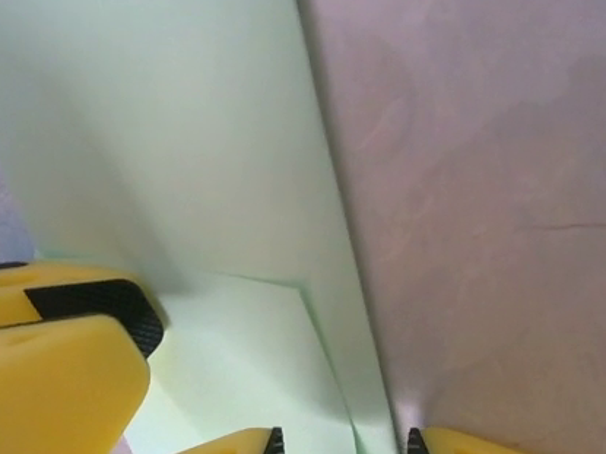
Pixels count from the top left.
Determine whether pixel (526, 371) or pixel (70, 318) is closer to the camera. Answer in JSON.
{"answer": "pixel (526, 371)"}
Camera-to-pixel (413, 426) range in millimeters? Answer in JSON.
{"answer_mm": 92}
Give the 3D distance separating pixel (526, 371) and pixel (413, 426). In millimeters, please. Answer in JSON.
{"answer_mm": 25}
